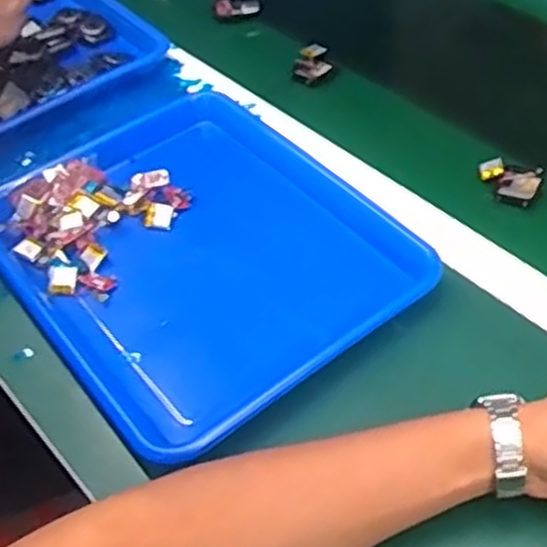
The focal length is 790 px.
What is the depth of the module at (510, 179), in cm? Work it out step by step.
Endpoints: (477, 171), (542, 187)
Real size ≈ 5.7 cm
Size in pixels = √((542 - 477)² + (187 - 171)²) = 67 px
Distance from the camera = focal length · real size / size in pixels = 790 · 5.7 / 67 = 67.2 cm
